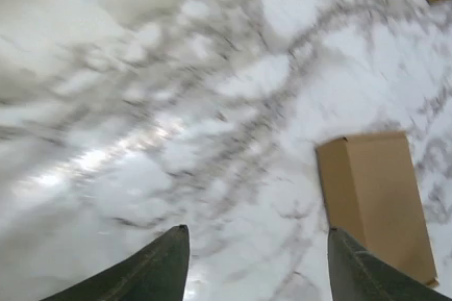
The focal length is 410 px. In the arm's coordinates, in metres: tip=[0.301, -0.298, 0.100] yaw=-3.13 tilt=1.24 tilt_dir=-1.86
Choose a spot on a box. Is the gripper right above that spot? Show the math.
Box: at (368, 174)
Going straight down, the gripper lands at: (152, 254)
Error right in the image ≈ 0.152 m
Error up in the image ≈ 0.065 m
Image right, in the arm's axes = (cos(yaw), sin(yaw)) = (cos(-3.13), sin(-3.13)) = (-1.000, -0.012)
Image up, in the arm's axes = (-sin(yaw), cos(yaw)) = (0.012, -1.000)
Move = error right * image right + error up * image up = 0.152 * (-1.000, -0.012) + 0.065 * (0.012, -1.000) = (-0.151, -0.067) m
Goal = tip + move = (0.301, -0.298) + (-0.151, -0.067) = (0.150, -0.365) m
Distance to move = sqrt((-0.151)^2 + (-0.067)^2) = 0.165 m
Lined up (within 0.02 m)? 0.165 >= 0.02, so no
